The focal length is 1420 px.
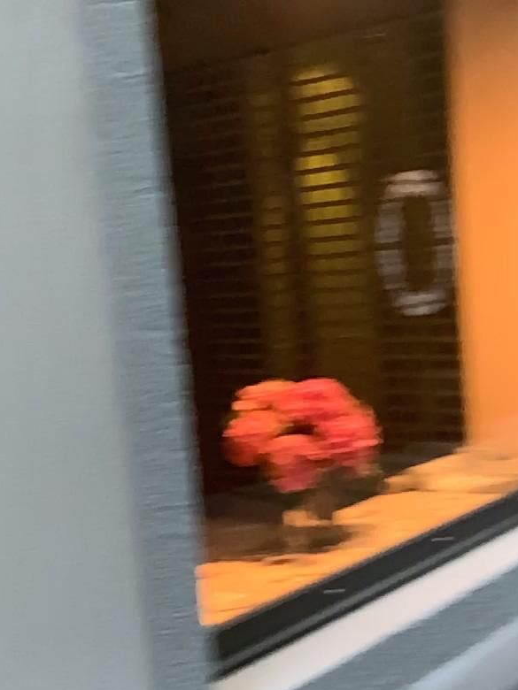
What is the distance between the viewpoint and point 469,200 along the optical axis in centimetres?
456

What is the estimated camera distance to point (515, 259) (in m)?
4.52

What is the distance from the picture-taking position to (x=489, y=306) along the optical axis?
4.58 m

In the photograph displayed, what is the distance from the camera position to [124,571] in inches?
90.2

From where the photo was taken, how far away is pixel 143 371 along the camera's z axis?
2342mm

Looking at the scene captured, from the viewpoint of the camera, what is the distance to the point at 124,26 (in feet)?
7.63

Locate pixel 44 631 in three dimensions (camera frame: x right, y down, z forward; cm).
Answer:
(-32, 43, 212)

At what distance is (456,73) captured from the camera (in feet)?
14.9

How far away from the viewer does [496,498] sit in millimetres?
3810

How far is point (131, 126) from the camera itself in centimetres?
233
